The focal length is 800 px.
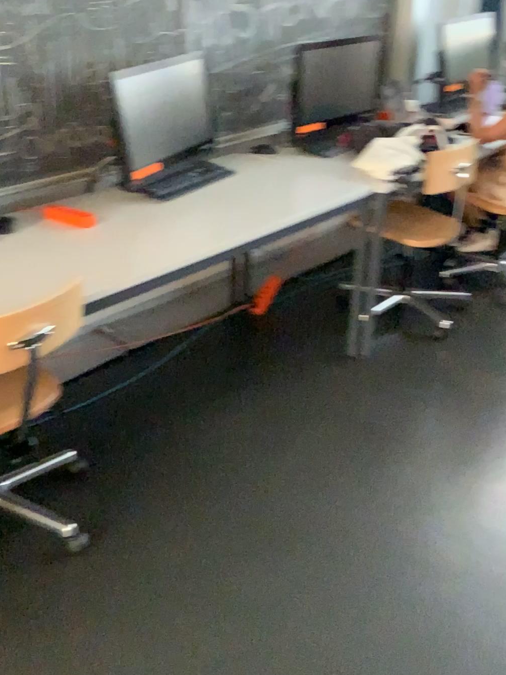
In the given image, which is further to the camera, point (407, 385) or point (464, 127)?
point (464, 127)

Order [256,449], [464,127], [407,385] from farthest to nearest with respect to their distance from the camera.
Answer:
[464,127] → [407,385] → [256,449]

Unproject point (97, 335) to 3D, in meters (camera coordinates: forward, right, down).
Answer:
(3.36, -0.65, -0.01)

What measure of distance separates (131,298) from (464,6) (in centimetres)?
316

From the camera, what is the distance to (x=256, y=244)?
8.39 feet

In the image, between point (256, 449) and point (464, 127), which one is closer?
point (256, 449)

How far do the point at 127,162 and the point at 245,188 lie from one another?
452mm

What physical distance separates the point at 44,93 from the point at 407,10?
85.6 inches

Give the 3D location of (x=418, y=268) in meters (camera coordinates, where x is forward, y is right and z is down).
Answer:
(3.61, 0.75, -0.31)

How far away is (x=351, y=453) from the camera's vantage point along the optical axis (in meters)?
2.73

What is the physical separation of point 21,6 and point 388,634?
6.94 feet

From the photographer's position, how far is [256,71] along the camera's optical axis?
3.41 meters

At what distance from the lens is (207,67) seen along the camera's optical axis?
3.17 meters

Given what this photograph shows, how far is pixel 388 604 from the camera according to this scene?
214cm

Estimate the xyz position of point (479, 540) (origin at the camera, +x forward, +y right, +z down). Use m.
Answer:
(2.37, 0.65, 0.58)

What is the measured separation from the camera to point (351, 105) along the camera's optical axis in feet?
11.5

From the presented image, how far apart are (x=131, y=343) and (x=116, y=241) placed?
1.01 metres

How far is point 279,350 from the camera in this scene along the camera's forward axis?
3347 millimetres

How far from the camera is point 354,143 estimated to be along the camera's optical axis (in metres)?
3.33

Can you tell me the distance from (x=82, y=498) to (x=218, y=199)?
110cm

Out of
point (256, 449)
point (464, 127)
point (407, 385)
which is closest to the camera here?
point (256, 449)

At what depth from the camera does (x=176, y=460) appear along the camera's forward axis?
2.66 metres
